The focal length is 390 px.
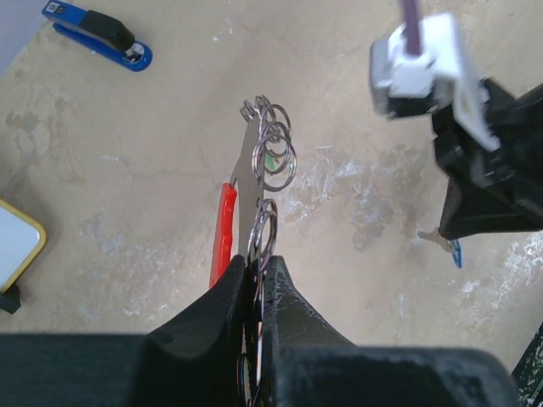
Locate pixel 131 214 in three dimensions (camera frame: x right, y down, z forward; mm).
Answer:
(-165, 13, 456)

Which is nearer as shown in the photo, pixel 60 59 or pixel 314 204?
pixel 314 204

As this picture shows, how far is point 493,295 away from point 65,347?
427 millimetres

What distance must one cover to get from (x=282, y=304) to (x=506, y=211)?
0.760 feet

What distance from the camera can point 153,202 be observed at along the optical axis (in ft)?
1.491

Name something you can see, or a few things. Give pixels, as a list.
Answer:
- keyring (258, 241)

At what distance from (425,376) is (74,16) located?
0.556 meters

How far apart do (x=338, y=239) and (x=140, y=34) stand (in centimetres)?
36.6

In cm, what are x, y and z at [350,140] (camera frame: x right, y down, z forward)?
(8.8, -7.1, 43.0)

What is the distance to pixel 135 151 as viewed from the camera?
0.471 meters

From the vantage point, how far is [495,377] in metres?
0.032

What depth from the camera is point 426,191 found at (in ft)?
1.332

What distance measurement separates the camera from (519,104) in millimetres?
208

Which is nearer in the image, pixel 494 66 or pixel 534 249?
pixel 534 249

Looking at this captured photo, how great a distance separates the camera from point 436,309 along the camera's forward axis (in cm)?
38.4

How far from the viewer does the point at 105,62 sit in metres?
0.502

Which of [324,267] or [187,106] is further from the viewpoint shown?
[187,106]

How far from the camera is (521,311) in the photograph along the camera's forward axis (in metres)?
0.371
